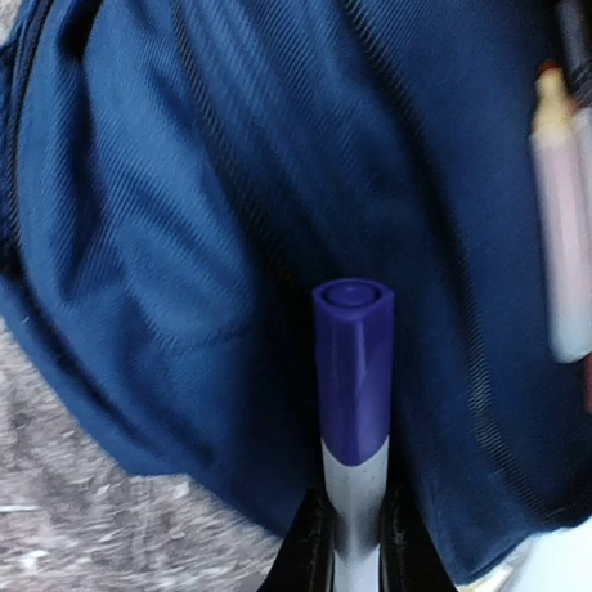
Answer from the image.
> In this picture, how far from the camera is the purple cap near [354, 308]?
6.9 cm
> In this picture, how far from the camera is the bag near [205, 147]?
8.6 cm
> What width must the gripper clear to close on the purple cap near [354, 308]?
1.3 cm
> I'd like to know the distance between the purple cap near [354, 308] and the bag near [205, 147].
4.8 cm
